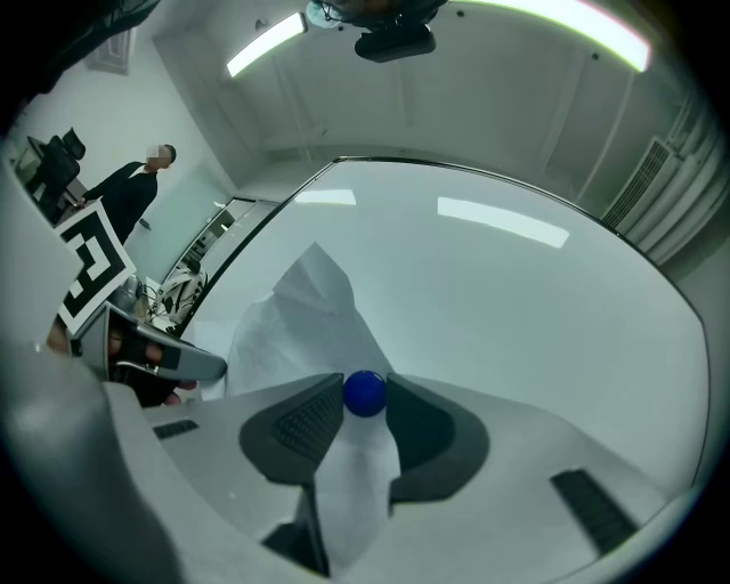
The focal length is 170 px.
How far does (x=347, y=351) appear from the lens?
0.137 meters

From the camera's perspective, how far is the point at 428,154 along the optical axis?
152.1 cm

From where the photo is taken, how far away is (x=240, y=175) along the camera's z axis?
2335 mm

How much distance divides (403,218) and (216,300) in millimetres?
289

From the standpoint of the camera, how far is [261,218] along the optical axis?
1.845m

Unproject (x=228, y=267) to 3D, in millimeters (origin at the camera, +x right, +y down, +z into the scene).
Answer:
(-225, -36, 238)

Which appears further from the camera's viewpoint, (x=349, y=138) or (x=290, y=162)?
(x=290, y=162)

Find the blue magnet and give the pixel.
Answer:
(365, 392)

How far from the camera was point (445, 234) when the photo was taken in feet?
0.602

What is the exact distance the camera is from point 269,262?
21.7cm

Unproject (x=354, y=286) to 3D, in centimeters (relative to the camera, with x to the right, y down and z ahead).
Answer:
(-1.2, -0.2, 17.1)

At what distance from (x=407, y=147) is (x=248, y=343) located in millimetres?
2232

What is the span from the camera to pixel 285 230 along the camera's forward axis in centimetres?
24.7

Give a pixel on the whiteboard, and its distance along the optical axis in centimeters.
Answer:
(526,295), 12.9 centimeters

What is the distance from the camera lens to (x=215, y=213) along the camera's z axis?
2.209 metres

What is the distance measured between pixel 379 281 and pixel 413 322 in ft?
0.173

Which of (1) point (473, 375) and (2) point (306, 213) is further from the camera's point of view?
(2) point (306, 213)

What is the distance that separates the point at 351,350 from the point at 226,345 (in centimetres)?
14.9

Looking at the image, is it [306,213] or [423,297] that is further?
[306,213]
